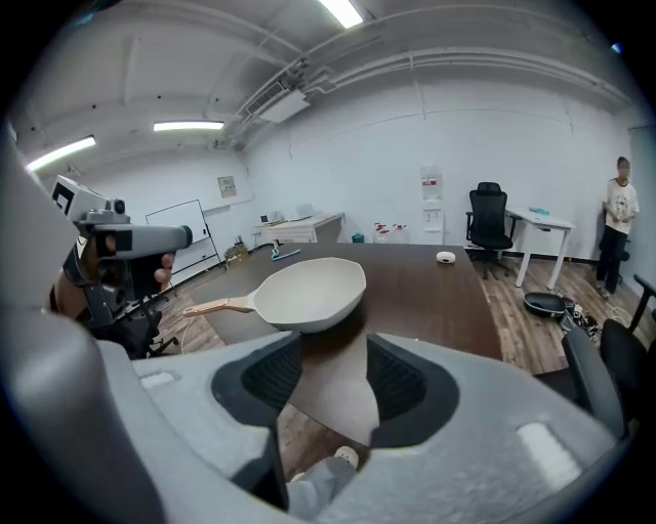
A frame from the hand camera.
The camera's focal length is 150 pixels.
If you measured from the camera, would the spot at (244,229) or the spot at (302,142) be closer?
The spot at (302,142).

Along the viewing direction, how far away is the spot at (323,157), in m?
2.83 m.

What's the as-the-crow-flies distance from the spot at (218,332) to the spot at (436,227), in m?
2.67 m.

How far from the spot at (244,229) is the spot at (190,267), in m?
1.82 m.

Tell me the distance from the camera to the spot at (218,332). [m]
0.41 m.

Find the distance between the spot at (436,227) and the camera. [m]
2.08 m.

